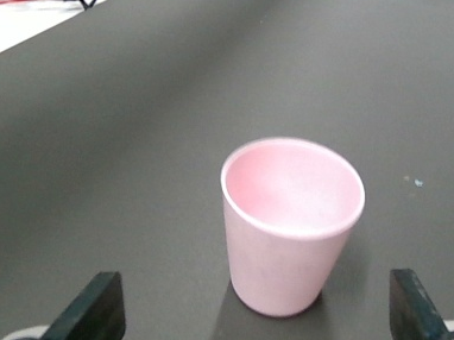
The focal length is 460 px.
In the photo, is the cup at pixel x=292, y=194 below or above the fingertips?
above

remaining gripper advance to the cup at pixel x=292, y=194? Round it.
about 12 cm

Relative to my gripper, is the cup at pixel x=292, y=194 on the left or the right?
right

